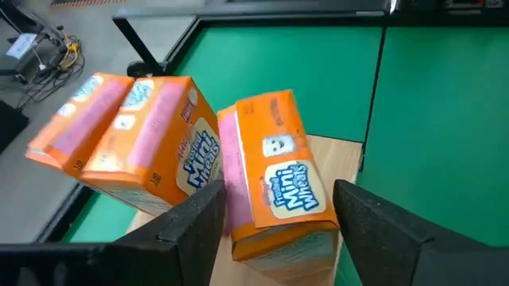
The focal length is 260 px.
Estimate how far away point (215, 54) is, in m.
0.43
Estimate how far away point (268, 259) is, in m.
0.11
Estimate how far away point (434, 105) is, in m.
0.28
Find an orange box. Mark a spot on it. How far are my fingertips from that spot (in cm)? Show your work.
Where the fingertips would meet: at (280, 190), depth ≈ 11.0 cm
Orange box: at (154, 162), depth ≈ 13.0 cm
Ahead = object depth − fingertip depth = 13.0 − 11.0 = 2.0 cm
Right of the fingertips ≈ -6.2 cm
Down from the fingertips ≈ -1.0 cm
Straight-line distance = √(ahead² + right² + down²) = √(2.0² + (-6.2)² + (-1.0)²) = 6.6 cm
